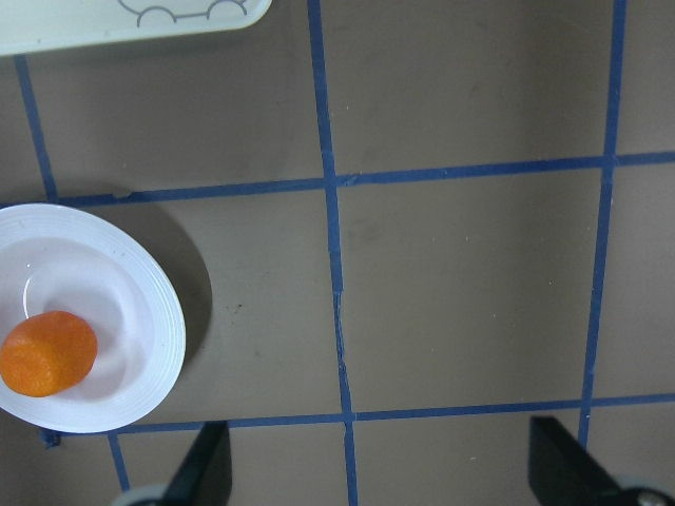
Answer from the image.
Does dragging the plate located at <66, 260> rightward take it away from the middle of the image?
Answer:
No.
Pulling the plate located at <66, 260> to centre it in the picture: is the leading edge its left or right side?
Answer:
Right.
Gripper shoves the orange located at <47, 353> sideways, camera view: which way does it go, left or right?
Answer:
Left.
